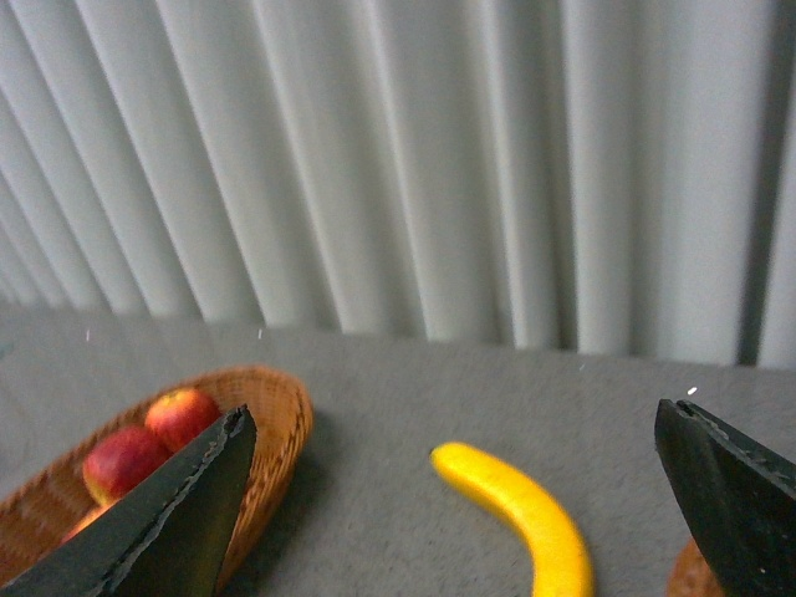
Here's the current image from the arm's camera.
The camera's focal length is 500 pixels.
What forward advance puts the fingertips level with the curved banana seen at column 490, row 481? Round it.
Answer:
Approximately 7 inches
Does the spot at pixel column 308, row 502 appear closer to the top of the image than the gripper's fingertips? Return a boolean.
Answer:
False
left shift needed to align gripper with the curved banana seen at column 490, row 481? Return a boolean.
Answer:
False
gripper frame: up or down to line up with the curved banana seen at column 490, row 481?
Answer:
Down
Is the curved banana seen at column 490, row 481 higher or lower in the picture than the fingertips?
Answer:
Lower
